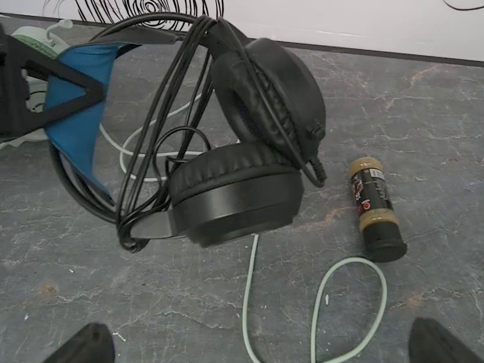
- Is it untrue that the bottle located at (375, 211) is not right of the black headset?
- yes
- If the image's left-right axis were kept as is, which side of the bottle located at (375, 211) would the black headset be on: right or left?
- left
